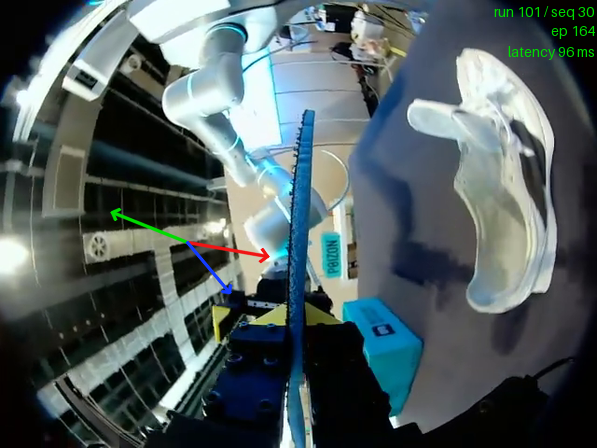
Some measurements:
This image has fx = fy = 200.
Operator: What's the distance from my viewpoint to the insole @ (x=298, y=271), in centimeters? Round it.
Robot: About 9 centimetres.
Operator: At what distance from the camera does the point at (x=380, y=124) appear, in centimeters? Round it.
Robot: About 51 centimetres.
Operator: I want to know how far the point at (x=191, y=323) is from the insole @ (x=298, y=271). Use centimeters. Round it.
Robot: About 610 centimetres.
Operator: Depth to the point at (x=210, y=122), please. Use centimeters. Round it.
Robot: About 39 centimetres.
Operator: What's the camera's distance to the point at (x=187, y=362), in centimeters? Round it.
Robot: About 402 centimetres.
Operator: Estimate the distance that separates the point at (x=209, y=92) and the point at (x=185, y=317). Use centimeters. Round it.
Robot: About 574 centimetres.
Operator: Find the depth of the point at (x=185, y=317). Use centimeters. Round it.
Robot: About 442 centimetres.
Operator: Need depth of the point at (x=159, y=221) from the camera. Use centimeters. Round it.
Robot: About 414 centimetres.
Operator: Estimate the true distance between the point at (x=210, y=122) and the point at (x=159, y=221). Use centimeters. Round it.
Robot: About 497 centimetres.
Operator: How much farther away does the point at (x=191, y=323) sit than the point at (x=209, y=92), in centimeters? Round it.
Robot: About 433 centimetres.
